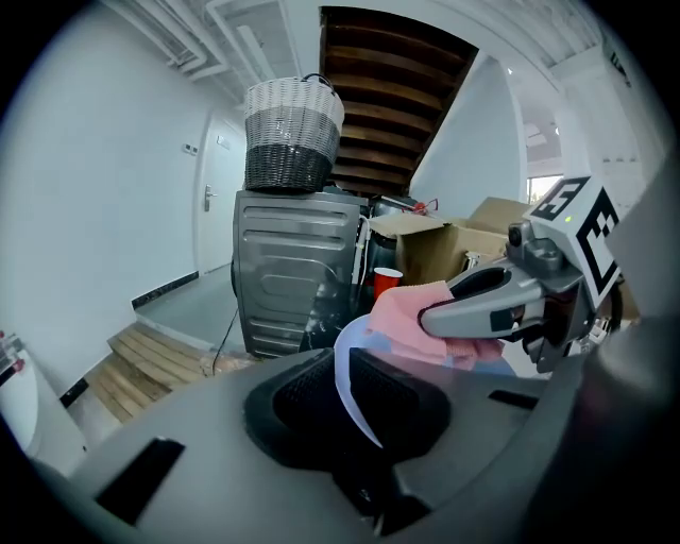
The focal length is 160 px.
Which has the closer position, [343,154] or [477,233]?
[477,233]

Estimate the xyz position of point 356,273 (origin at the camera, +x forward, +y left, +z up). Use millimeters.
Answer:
(649, -66, -11)

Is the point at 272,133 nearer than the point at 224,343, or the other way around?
the point at 272,133

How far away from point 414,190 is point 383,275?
238.8 centimetres

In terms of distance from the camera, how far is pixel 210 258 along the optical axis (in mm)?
1851

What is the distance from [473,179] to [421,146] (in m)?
0.900

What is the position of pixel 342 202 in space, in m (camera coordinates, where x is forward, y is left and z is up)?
(0.567, -0.009, 0.255)

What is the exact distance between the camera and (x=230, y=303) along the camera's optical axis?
126.4cm

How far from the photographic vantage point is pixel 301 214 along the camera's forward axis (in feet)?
1.888

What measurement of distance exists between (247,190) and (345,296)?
0.558 metres

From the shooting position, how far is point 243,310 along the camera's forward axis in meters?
0.687

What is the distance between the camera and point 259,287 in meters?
0.652

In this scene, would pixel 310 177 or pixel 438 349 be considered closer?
pixel 438 349

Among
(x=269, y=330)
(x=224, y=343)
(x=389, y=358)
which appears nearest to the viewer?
(x=389, y=358)

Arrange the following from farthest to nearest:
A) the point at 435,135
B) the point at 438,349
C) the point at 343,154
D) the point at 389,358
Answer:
1. the point at 343,154
2. the point at 435,135
3. the point at 438,349
4. the point at 389,358

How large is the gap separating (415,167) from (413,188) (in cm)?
45.3

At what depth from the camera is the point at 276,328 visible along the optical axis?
0.713 m

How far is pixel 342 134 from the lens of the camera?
4.913 ft

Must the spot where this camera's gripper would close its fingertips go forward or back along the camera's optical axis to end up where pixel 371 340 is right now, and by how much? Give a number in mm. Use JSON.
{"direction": "forward", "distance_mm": 124}

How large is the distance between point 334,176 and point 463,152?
1.655 meters

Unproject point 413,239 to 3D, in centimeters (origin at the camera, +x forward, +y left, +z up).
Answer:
(74.7, -36.4, 15.6)

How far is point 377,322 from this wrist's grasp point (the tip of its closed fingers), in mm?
41

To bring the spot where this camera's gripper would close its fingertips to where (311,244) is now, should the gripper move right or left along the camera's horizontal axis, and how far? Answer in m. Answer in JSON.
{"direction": "left", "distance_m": 0.118}

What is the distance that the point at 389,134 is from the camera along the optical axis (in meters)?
1.493

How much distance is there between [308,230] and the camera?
0.593 metres

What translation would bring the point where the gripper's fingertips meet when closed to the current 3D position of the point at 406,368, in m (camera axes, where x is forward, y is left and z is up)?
(-0.043, -0.024, 0.007)

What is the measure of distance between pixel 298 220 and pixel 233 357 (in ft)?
2.687
